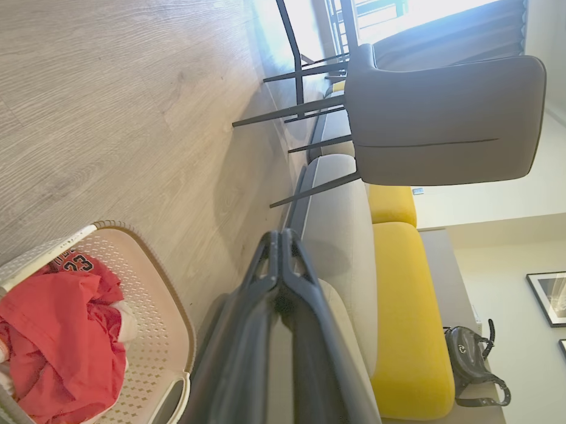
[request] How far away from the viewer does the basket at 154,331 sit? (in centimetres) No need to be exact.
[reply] 52 centimetres.
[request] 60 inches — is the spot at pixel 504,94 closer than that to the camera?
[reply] Yes.
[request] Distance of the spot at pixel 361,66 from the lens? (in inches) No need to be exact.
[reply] 40 inches.
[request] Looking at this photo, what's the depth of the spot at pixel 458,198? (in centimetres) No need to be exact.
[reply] 255 centimetres.
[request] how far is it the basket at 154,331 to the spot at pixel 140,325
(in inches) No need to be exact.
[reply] 1 inch.
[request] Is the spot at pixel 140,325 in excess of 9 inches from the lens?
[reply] Yes.
